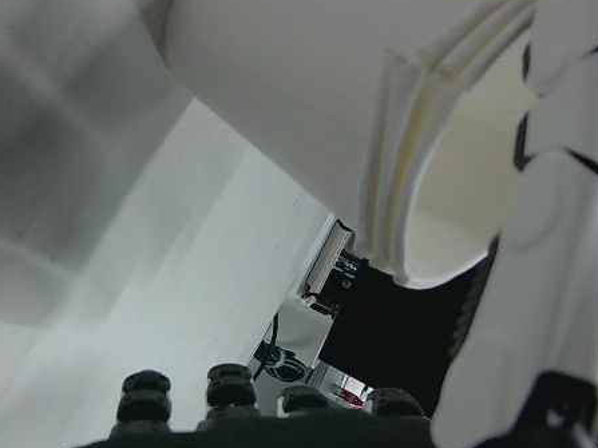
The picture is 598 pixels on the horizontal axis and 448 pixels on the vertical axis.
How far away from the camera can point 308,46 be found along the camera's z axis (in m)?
0.165

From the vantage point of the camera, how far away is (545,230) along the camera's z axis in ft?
0.275

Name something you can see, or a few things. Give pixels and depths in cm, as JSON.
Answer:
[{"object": "cup", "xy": [317, 78], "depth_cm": 16.1}]

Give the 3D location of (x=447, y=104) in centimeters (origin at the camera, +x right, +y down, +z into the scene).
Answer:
(3.1, -2.5, 13.5)

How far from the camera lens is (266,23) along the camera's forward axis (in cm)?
17.7

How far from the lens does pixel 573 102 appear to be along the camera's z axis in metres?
0.091

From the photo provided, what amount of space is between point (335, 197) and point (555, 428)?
9.8cm

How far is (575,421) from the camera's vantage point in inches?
2.96

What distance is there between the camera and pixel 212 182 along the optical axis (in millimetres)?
309

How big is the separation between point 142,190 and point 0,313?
2.97 inches

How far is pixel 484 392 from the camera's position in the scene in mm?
81

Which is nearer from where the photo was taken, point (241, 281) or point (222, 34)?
point (222, 34)

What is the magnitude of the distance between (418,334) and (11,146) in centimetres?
66.8

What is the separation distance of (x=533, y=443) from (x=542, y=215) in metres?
0.029

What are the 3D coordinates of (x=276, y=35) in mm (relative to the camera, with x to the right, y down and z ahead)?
(-6, -52, 173)

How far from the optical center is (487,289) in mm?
90

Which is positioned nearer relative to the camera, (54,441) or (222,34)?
(222,34)

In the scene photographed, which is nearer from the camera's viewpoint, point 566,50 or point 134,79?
point 566,50
